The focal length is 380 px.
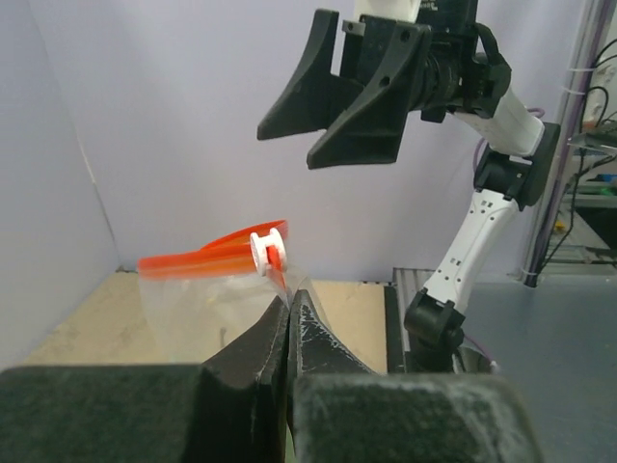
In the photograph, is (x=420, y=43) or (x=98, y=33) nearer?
(x=420, y=43)

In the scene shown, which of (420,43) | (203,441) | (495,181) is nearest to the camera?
(203,441)

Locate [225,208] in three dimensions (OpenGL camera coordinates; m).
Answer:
(-0.212, 0.062, -0.900)

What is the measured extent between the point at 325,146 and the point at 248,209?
2.109ft

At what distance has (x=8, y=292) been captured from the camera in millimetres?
702

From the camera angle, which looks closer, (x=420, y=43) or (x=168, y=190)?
(x=420, y=43)

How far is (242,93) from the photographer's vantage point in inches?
30.09

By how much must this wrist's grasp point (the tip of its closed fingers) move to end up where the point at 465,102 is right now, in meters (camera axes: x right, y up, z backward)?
(0.167, 0.163, -0.242)

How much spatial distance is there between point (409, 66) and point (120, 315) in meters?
0.806

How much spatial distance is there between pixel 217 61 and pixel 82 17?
0.927ft

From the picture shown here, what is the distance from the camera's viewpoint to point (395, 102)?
27.9 centimetres

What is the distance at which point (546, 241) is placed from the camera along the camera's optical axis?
796mm

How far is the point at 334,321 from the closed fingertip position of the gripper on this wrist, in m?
0.656

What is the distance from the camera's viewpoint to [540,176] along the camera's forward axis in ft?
1.829

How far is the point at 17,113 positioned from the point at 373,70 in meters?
0.760

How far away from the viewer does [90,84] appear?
801mm

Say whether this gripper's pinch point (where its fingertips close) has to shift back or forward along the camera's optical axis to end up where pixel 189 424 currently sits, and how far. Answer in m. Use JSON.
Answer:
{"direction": "back", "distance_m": 0.115}

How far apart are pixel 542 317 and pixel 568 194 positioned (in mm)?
266

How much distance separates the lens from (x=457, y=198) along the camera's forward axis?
807 millimetres

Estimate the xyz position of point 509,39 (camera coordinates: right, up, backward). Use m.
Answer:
(0.348, 0.347, -0.657)

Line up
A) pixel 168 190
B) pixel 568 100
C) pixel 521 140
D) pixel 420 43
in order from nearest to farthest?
1. pixel 420 43
2. pixel 521 140
3. pixel 568 100
4. pixel 168 190

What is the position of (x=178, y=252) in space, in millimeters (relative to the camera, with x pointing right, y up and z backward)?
(-353, -46, -981)

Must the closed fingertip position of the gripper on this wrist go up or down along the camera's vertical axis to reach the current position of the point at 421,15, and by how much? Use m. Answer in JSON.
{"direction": "up", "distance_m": 0.217}

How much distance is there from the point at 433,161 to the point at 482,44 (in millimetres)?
407

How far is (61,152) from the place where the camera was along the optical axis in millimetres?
823

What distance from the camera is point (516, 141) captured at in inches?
20.37

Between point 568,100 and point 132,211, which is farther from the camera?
point 132,211
